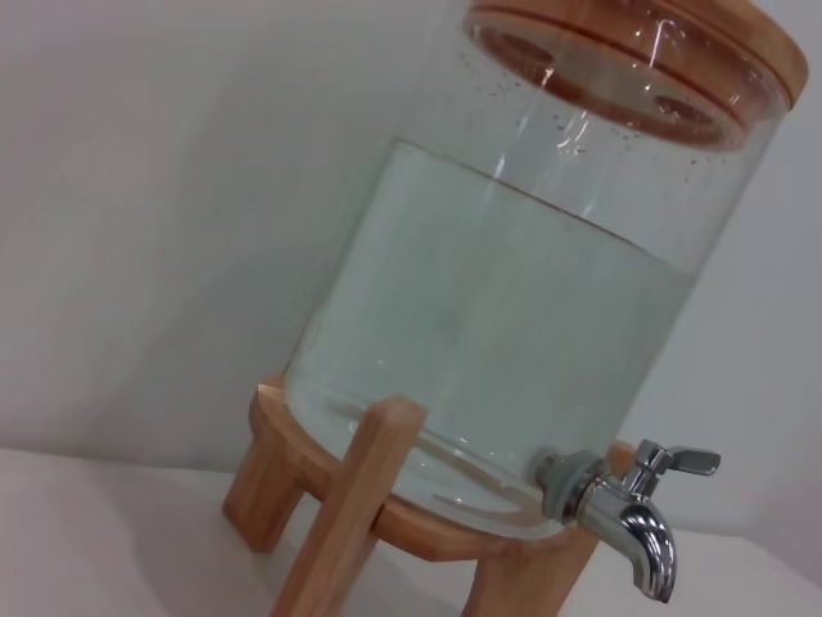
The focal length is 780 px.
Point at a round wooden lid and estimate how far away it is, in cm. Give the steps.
Pixel: (686, 71)
Endpoints: (520, 75), (807, 75)
Apparent span = 807 - 520 = 287 px
True span ≈ 10.5 cm
Depth = focal length × true span / apparent span = 780 × 10.5 / 287 = 28.5 cm
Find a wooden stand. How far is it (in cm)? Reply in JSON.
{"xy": [527, 577], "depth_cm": 36.7}
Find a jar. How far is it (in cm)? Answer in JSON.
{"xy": [569, 166], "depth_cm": 26.9}
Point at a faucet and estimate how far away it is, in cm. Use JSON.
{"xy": [583, 495], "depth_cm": 29.3}
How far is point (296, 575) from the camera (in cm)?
26.5
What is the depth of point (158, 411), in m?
0.441
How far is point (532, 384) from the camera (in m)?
0.290
